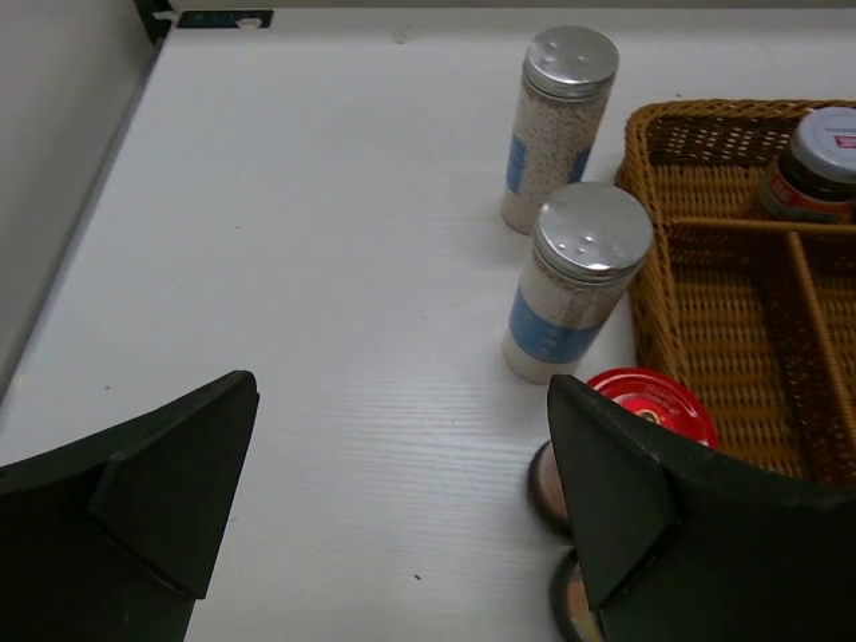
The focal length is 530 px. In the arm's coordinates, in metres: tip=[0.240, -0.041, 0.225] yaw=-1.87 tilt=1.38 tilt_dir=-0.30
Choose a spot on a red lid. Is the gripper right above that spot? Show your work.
Red lid: at (644, 391)
Where the gripper would land: (406, 510)
Error right in the image ≈ 0.108 m
Error up in the image ≈ 0.030 m
Image right, in the arm's axes = (cos(yaw), sin(yaw)) = (cos(-1.87), sin(-1.87)) = (-0.295, -0.956)
Image up, in the arm's axes = (-sin(yaw), cos(yaw)) = (0.956, -0.295)
Move = error right * image right + error up * image up = 0.108 * (-0.295, -0.956) + 0.030 * (0.956, -0.295) = (-0.003, -0.112) m
Goal = tip + move = (0.240, -0.041) + (-0.003, -0.112) = (0.237, -0.153) m
Length of the move = sqrt((-0.003)^2 + (-0.112)^2) = 0.112 m
Lined up (within 0.02 m)? 0.112 >= 0.02, so no
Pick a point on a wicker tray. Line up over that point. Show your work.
Wicker tray: at (744, 304)
Where the gripper would land: (406, 510)
Error right in the image ≈ 0.255 m
Error up in the image ≈ 0.149 m
Image right, in the arm's axes = (cos(yaw), sin(yaw)) = (cos(-1.87), sin(-1.87)) = (-0.295, -0.956)
Image up, in the arm's axes = (-sin(yaw), cos(yaw)) = (0.956, -0.295)
Move = error right * image right + error up * image up = 0.255 * (-0.295, -0.956) + 0.149 * (0.956, -0.295) = (0.067, -0.288) m
Goal = tip + move = (0.240, -0.041) + (0.067, -0.288) = (0.307, -0.329) m
Length of the move = sqrt(0.067^2 + (-0.288)^2) = 0.296 m
Lined up before moving (within 0.02 m)? 0.296 >= 0.02, so no
